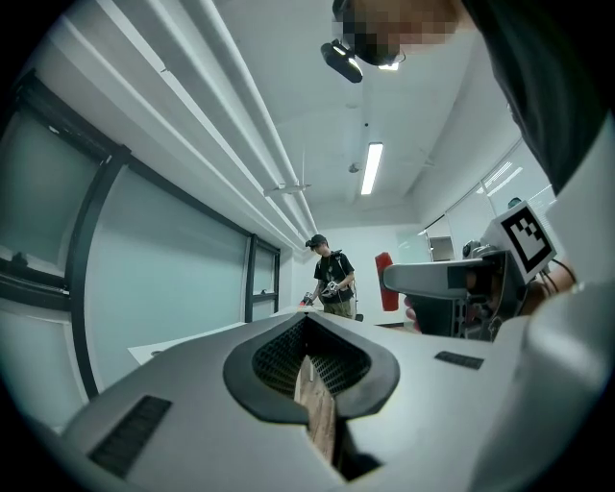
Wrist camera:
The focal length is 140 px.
- the point at [226, 228] z distance from camera: 1.54 metres
- the point at [306, 126] z distance from camera: 1.88 metres
- the point at [179, 303] z distance from camera: 0.90 metres
